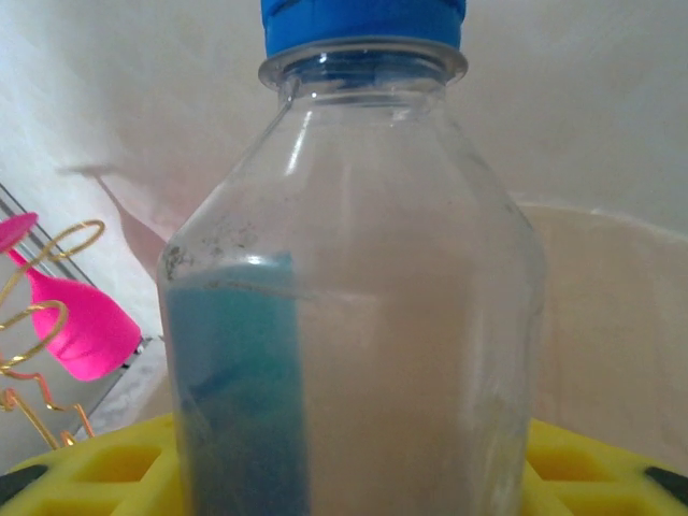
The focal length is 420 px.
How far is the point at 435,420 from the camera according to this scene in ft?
0.201

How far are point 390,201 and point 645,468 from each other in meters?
0.056

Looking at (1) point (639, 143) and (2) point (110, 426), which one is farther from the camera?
(2) point (110, 426)

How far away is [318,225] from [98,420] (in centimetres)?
68.0

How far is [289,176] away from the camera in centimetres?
7.0

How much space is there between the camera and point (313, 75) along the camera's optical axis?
7.6 cm

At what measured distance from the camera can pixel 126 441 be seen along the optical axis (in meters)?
0.071

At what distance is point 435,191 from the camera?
71mm

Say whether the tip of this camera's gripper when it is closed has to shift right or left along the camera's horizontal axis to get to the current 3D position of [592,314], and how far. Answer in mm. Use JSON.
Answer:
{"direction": "right", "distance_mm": 140}

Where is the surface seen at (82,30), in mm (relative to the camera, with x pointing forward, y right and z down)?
(315, -196, -173)

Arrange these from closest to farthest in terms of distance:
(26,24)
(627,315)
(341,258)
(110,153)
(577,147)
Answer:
(341,258), (627,315), (577,147), (26,24), (110,153)

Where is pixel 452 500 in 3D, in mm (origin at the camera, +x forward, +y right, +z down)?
(62, 16, 35)

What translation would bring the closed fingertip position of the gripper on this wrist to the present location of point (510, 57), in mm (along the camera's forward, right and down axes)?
(133, 89, -146)

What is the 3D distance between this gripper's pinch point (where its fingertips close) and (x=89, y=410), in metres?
0.694

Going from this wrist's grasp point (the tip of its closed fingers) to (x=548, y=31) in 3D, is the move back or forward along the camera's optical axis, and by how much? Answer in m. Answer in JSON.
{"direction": "forward", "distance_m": 0.119}

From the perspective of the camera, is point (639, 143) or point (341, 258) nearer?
point (341, 258)

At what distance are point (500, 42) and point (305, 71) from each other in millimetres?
190

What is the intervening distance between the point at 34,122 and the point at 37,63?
82 mm

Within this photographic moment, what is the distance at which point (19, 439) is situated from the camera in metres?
0.599

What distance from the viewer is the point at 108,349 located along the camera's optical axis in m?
0.445

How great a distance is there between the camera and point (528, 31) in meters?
0.215

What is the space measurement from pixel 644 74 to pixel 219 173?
30.7 centimetres

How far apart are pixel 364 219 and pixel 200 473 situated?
0.045 metres

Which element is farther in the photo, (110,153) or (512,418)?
(110,153)

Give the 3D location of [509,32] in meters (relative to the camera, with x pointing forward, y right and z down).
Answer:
(0.218, 0.086, -0.119)

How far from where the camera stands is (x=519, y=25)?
21.4 centimetres

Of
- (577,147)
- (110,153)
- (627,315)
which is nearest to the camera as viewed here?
(627,315)
